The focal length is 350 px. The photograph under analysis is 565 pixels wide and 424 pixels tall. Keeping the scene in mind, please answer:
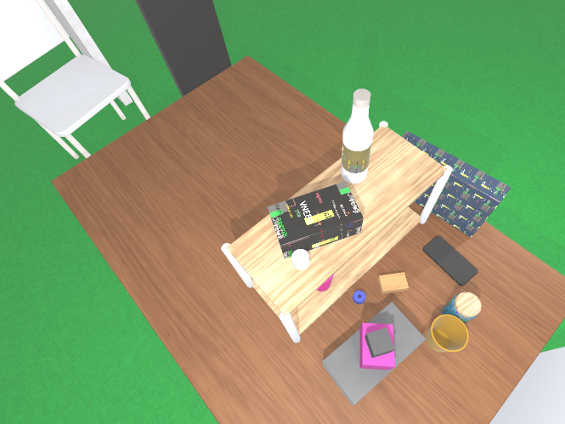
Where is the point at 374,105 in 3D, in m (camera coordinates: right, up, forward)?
(0.581, 0.669, 2.145)

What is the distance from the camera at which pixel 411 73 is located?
2247 millimetres

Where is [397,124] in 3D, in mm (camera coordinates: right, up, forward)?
(696, 529, 2050)

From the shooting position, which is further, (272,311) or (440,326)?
(272,311)

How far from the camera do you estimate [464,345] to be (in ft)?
2.379

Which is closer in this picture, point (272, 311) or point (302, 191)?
point (302, 191)

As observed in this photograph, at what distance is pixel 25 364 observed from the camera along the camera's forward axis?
1.627 metres

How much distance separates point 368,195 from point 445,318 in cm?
33.7

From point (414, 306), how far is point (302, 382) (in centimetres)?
33.9

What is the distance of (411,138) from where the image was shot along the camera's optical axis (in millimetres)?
894

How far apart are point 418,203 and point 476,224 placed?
17.3cm

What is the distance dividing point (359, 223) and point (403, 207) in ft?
0.419

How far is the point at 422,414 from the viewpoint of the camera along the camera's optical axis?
0.756 metres

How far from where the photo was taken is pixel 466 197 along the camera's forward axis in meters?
0.843

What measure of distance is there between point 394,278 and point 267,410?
44.7cm

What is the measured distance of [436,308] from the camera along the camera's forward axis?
86.3 centimetres

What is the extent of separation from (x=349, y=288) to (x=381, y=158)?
35.4cm

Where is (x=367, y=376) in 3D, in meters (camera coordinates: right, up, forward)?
(0.182, -0.350, 0.720)

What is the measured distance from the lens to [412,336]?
746mm

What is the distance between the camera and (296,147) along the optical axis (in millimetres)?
1176
